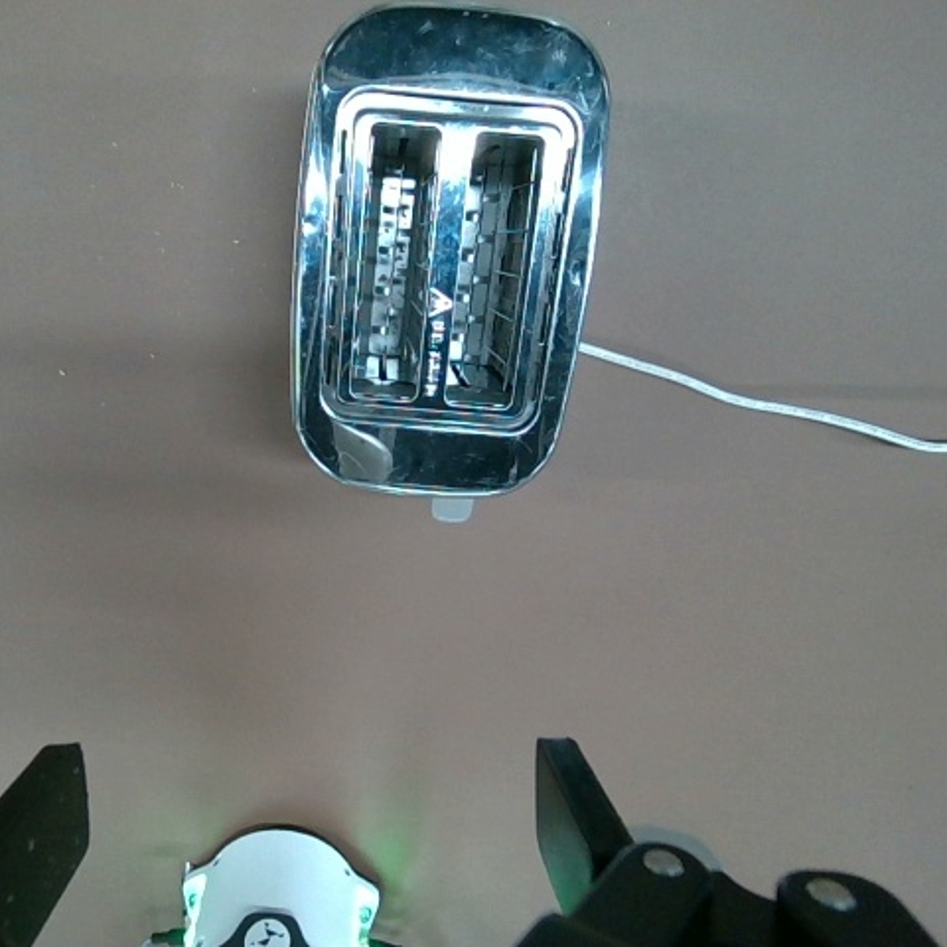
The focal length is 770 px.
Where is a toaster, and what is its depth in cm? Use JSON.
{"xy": [450, 249], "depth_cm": 39.1}
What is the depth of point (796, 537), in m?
0.621
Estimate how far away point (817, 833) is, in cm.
70.9
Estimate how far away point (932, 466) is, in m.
0.600
